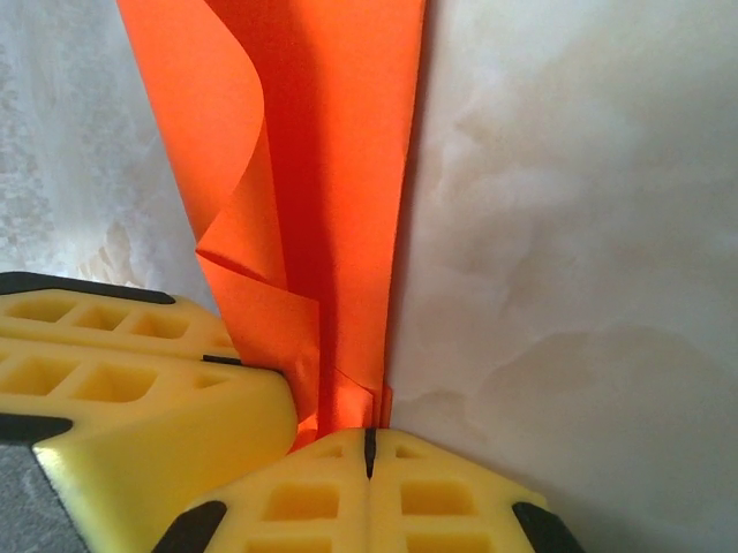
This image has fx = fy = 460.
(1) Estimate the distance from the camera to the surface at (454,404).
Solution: 7.8cm
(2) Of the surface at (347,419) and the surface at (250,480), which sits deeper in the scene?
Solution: the surface at (347,419)
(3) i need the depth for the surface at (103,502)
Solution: 6.2cm
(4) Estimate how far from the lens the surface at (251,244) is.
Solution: 7.3cm
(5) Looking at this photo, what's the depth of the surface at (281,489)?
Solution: 7.0cm
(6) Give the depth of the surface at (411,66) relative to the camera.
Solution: 6.5cm
